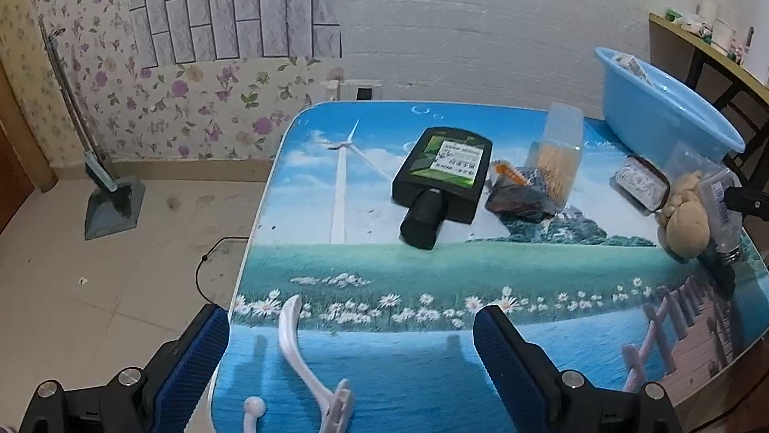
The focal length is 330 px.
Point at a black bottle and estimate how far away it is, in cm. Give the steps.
Location: (438, 182)
Edge pixels: (396, 175), (478, 199)
Apparent size = sqrt((478 - 396)**2 + (199 - 175)**2) = 85 px
True size ~ 5.8 cm
Distance from the camera = focal length * true size / apparent size = 330 * 5.8 / 85 = 22.5 cm
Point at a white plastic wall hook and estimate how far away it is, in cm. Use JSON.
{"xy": [337, 406], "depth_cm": 12.4}
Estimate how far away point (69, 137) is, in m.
1.05
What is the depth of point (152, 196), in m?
1.11
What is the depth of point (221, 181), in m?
1.15
